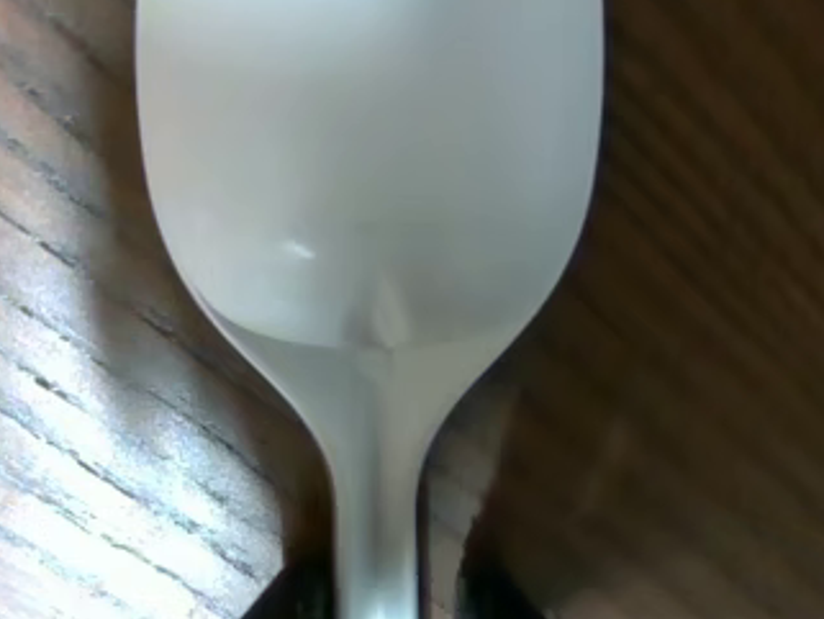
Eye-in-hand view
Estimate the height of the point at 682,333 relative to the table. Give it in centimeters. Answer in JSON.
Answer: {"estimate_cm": 0.0}
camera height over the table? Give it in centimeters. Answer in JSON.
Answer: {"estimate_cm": 7.1}
